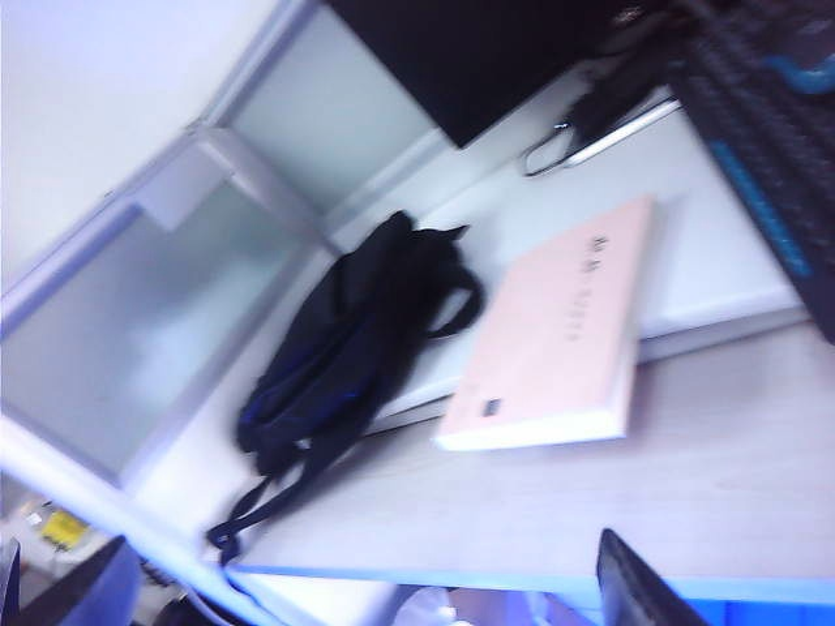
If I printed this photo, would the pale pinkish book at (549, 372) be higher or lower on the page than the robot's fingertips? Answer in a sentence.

In the photo, the pale pinkish book at (549, 372) appears higher than the robot's fingertips.

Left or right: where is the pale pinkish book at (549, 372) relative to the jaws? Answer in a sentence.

Aligning the TCP with the pale pinkish book at (549, 372) requires a shift to the right.

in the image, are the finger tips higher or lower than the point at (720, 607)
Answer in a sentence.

In the image, the finger tips appear higher than the point at (720, 607).

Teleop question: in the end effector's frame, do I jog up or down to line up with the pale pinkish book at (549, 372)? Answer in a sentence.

For pointing at the pale pinkish book at (549, 372), the required vertical shift in the gripper's frame is down.

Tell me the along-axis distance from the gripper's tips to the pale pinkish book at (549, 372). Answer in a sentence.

The approach depth from the fingertips to the pale pinkish book at (549, 372) is about 27.3 cm.

